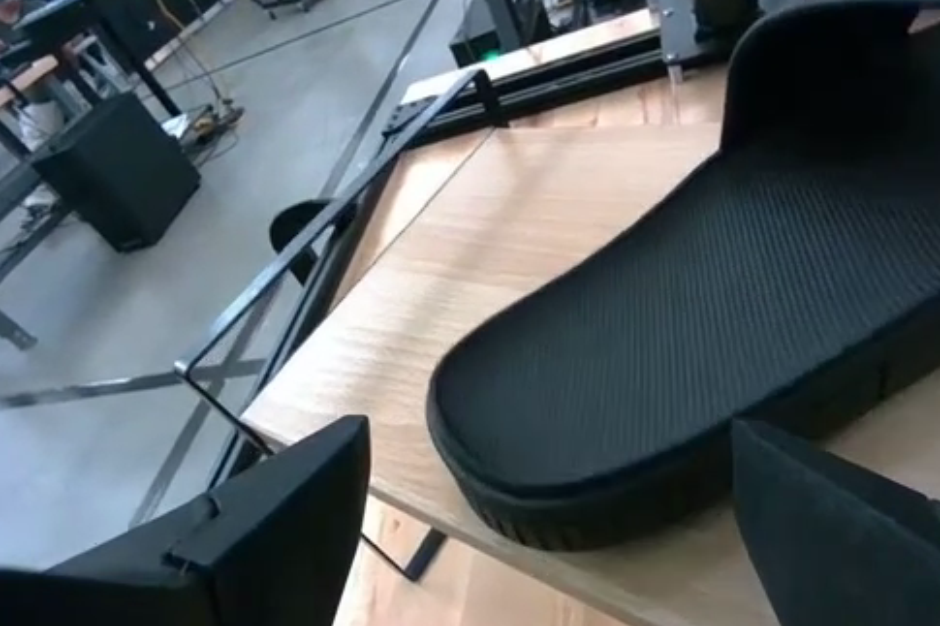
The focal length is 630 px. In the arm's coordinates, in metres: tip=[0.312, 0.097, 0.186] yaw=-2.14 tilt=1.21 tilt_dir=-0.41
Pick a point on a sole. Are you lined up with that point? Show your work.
Sole: pixel (714, 336)
Going straight down, the gripper lands at: (627, 565)
Offset right in the image ≈ 0.033 m
Offset up in the image ≈ 0.051 m
Image right, in the arm's axes = (cos(yaw), sin(yaw)) = (cos(-2.14), sin(-2.14)) = (-0.539, -0.842)
Image up, in the arm's axes = (-sin(yaw), cos(yaw)) = (0.842, -0.539)
Move = offset right × image right + offset up × image up = 0.033 × (-0.539, -0.842) + 0.051 × (0.842, -0.539) = (0.025, -0.055) m
New position = tip + move = (0.312, 0.097) + (0.025, -0.055) = (0.337, 0.042) m
Length of the move = √(0.025² + (-0.055)²) = 0.060 m
Lined up (within 0.02 m)? 0.060 ≥ 0.02, so no
